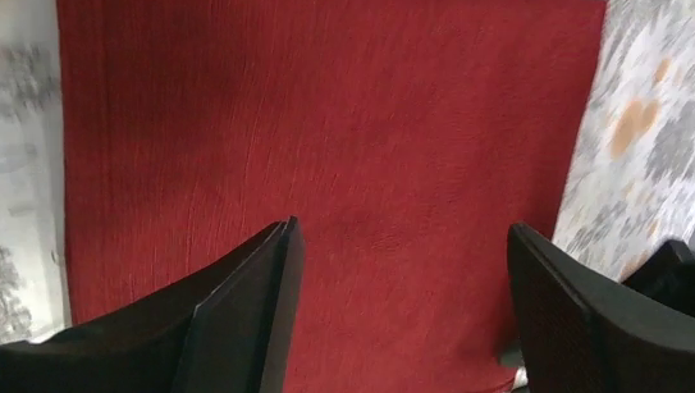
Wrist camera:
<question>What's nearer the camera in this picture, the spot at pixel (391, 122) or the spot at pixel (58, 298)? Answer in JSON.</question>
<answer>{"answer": "spot at pixel (58, 298)"}</answer>
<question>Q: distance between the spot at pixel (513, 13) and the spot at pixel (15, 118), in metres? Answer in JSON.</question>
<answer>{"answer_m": 0.188}</answer>
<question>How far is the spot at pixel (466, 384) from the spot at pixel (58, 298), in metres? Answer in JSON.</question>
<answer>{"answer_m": 0.263}</answer>
